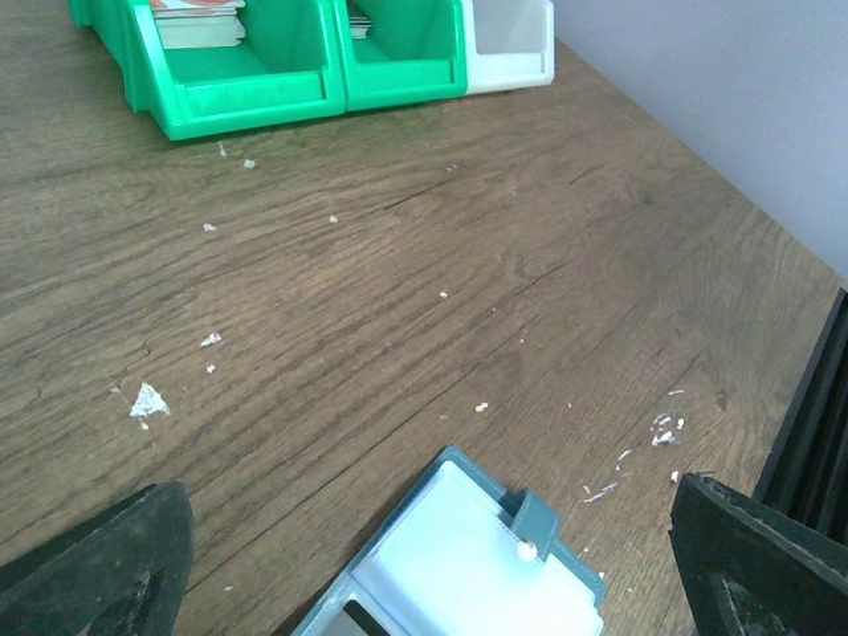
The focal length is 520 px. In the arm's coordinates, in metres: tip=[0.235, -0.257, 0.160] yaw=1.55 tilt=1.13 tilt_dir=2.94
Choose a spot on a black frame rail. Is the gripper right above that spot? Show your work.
Black frame rail: pixel (808, 437)
Going straight down, the gripper lands at: (305, 621)
Error right in the picture ~ 0.354 m
Error up in the picture ~ 0.135 m
Picture right, in the arm's axes = (cos(yaw), sin(yaw)) = (cos(1.55), sin(1.55)) = (0.021, 1.000)
Picture up, in the arm's axes = (-sin(yaw), cos(yaw)) = (-1.000, 0.021)
Move = error right * picture right + error up * picture up = 0.354 * (0.021, 1.000) + 0.135 * (-1.000, 0.021) = (-0.128, 0.357) m
New position = tip + move = (0.235, -0.257) + (-0.128, 0.357) = (0.107, 0.100) m
Length of the move = sqrt((-0.128)**2 + 0.357**2) = 0.379 m
Lined up (within 0.02 m)? 0.379 >= 0.02, so no
